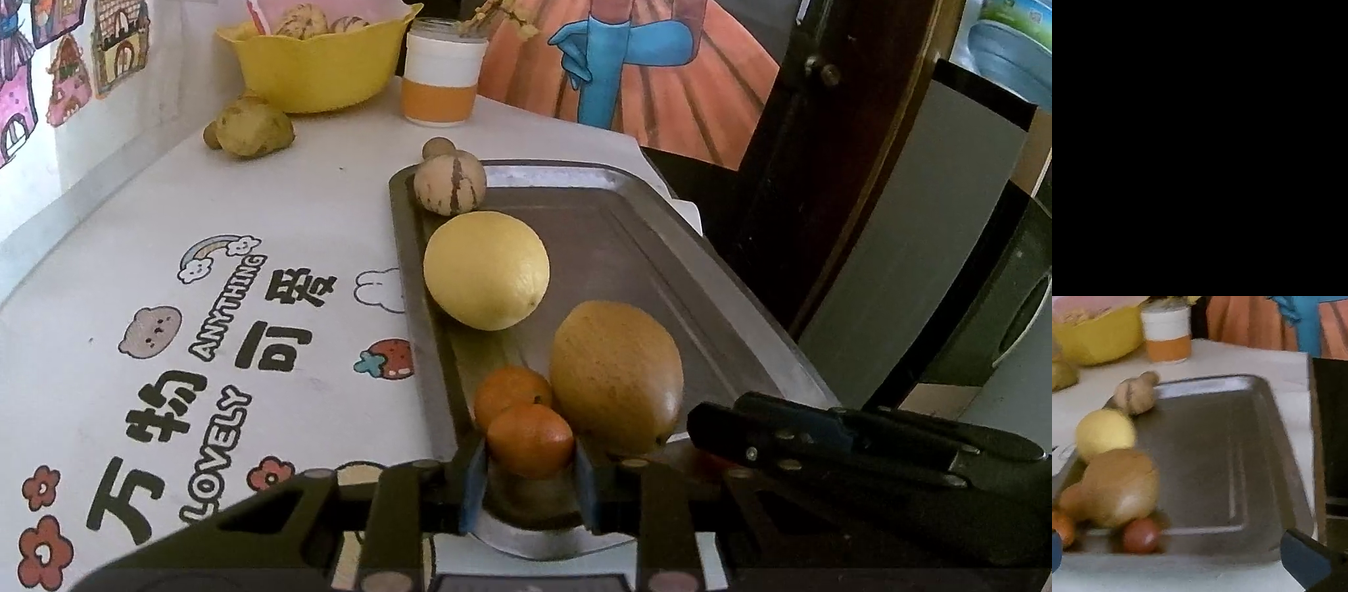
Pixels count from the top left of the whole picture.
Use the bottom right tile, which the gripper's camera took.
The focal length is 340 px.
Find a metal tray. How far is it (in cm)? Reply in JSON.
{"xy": [1225, 433], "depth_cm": 34.0}
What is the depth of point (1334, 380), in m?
0.832
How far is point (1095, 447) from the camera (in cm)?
29.1
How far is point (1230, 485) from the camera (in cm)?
27.0
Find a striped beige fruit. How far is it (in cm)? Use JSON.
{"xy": [1137, 398], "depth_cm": 39.4}
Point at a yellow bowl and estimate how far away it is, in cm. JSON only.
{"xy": [1099, 337], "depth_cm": 54.9}
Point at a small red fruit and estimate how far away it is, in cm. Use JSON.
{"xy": [1140, 535], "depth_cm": 21.0}
